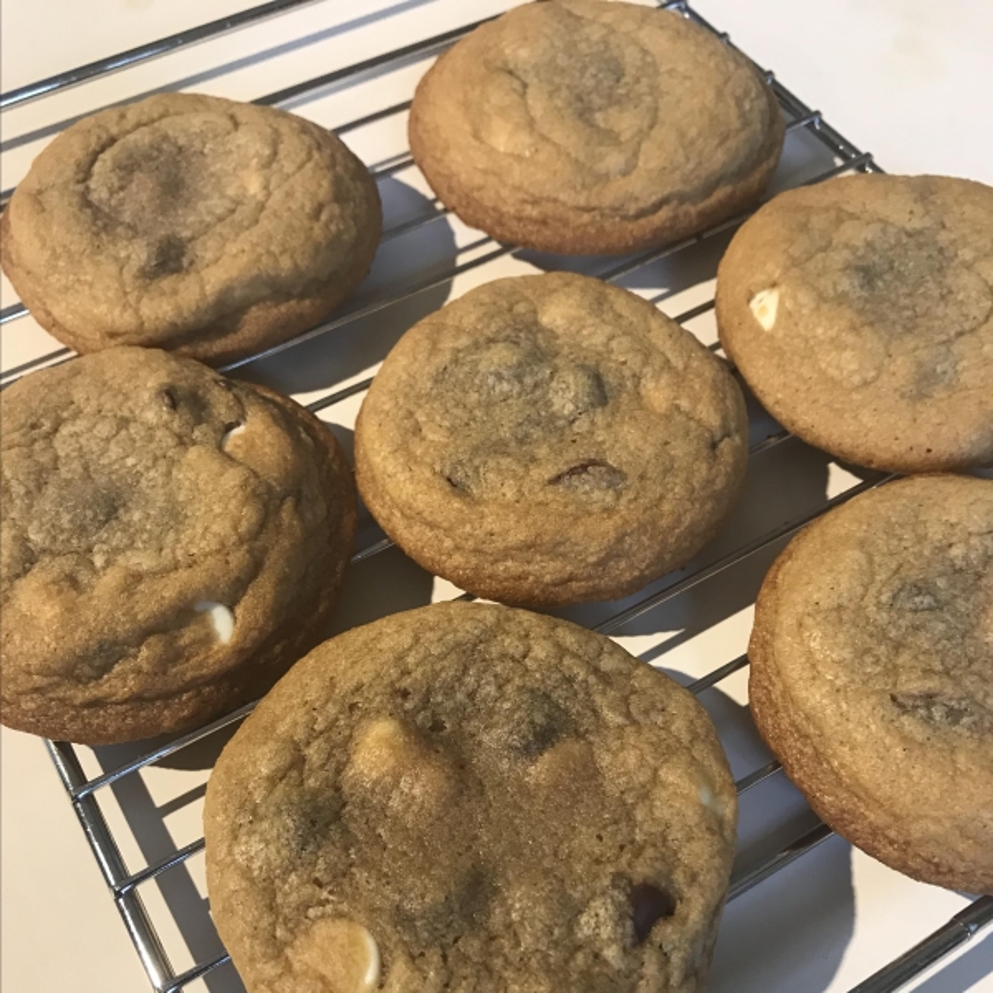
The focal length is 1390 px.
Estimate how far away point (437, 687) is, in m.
0.24
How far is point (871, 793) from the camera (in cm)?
23.7
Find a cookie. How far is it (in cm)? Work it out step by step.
Pixel: (551, 442)
Edge pixels: (356, 442), (747, 442)
Span in the image = 747 - 356 = 391 px
Real span ≈ 7.4 cm
Distance from the camera = focal length · real span / span in the image = 1390 · 7.4 / 391 = 26.3 cm
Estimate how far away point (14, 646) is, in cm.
24.5
